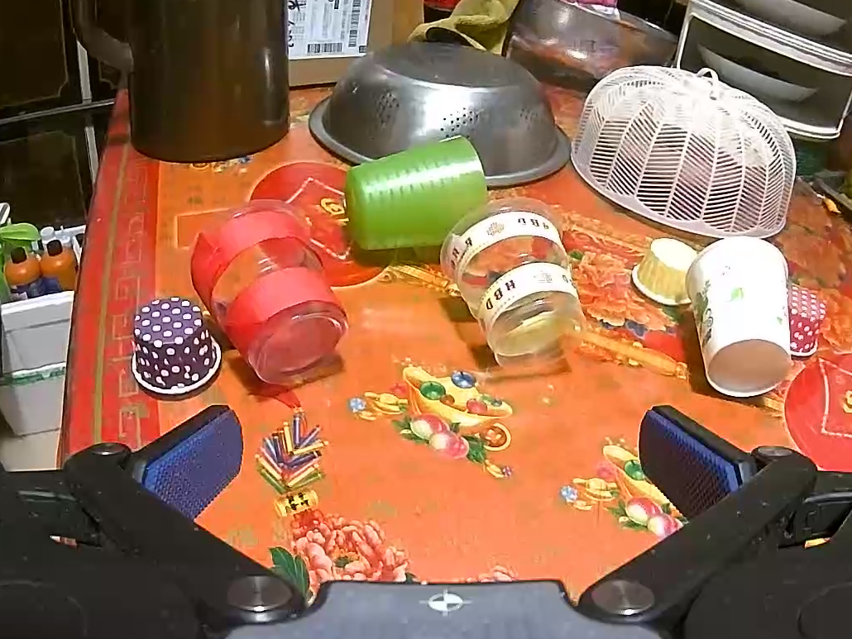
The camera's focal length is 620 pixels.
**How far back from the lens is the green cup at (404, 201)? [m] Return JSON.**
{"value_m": 0.384}

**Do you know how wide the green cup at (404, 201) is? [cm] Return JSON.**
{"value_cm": 6.3}

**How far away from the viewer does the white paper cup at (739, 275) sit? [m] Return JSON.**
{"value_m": 0.337}

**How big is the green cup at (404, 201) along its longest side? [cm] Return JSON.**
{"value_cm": 8.9}

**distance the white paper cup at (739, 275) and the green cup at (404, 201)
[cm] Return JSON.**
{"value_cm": 21.1}

